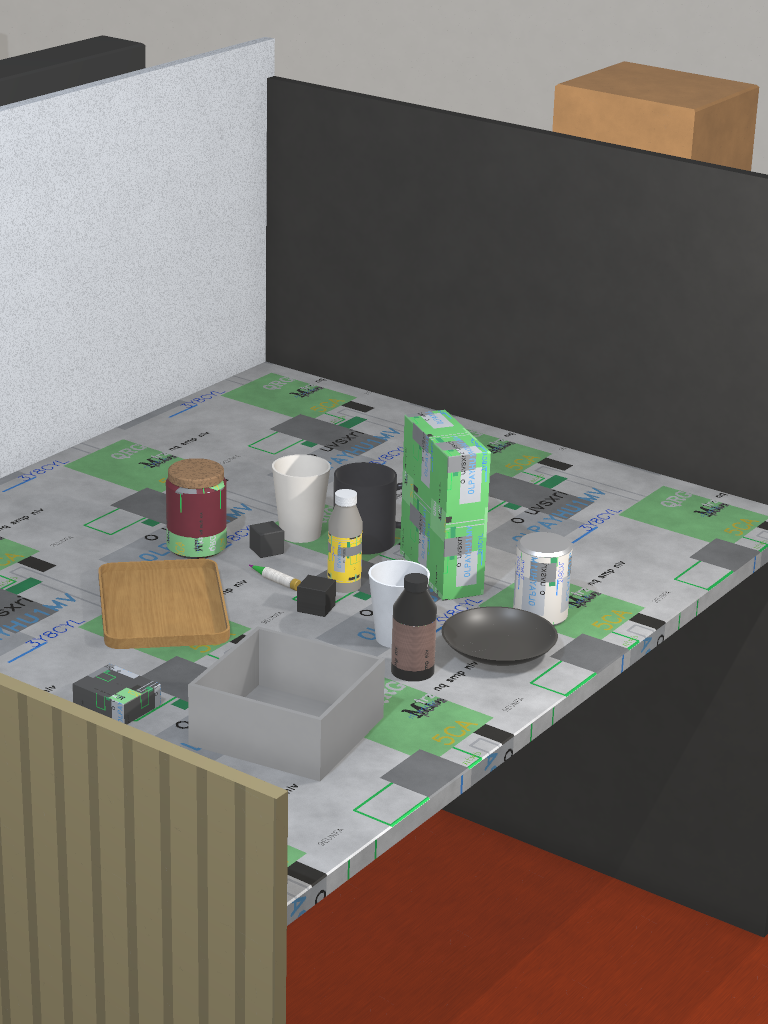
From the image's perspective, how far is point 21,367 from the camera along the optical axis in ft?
10.953

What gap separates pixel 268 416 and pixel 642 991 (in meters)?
1.097

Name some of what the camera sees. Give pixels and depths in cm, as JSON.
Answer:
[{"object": "bowl", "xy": [499, 635], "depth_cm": 293.2}, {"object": "jar", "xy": [196, 508], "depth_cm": 308.8}]

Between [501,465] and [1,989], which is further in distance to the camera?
[501,465]

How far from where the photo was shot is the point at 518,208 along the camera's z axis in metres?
3.440

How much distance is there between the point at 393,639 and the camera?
2814mm

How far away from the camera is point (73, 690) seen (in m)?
2.732

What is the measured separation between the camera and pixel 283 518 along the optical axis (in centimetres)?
317.6

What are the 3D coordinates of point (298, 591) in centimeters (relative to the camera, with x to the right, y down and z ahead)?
(-11.5, 10.7, 297.3)

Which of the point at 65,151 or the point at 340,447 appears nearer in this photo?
the point at 65,151

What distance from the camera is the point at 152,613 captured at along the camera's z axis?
296.5cm

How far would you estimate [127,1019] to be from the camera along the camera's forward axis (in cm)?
253.7

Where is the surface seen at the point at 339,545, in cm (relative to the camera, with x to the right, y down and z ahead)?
(-6.1, 4.6, 301.4)

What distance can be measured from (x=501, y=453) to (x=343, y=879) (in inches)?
46.88

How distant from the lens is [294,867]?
7.966ft

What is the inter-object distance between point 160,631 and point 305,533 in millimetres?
342

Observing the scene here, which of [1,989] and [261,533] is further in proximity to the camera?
[261,533]

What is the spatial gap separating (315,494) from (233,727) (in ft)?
1.988
